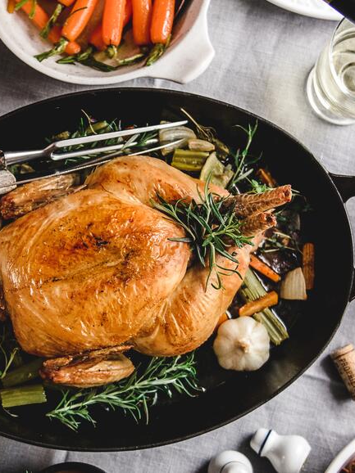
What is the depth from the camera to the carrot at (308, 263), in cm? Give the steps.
Edge pixels: (308, 242), (308, 289)
Real span parallel to the image plane ≈ 4.2 cm
Span in pixels = 289 − 242 = 47 px
Focal length ≈ 890 px
Distance from the camera = focal length × real span ÷ span in pixels = 890 × 4.2 ÷ 47 = 79.5 cm
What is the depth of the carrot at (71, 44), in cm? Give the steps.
Edge pixels: (50, 30), (76, 54)
Real span parallel to the image plane ≈ 3.0 cm
Span in pixels = √((76 − 50)² + (54 − 30)²) = 35 px
Distance from the camera = focal length × real span ÷ span in pixels = 890 × 3.0 ÷ 35 = 76.3 cm
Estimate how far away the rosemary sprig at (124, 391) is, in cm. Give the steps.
Edge pixels: (49, 418), (196, 362)
Real span parallel to the image plane ≈ 13.6 cm
Span in pixels = √((196 − 49)² + (418 − 362)²) = 157 px
Distance from the camera = focal length × real span ÷ span in pixels = 890 × 13.6 ÷ 157 = 77.1 cm
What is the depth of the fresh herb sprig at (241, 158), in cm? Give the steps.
Edge pixels: (243, 126), (240, 192)
Real span parallel to the image plane ≈ 5.8 cm
Span in pixels = √((243 − 240)² + (192 − 126)²) = 66 px
Distance from the camera = focal length × real span ÷ span in pixels = 890 × 5.8 ÷ 66 = 78.2 cm
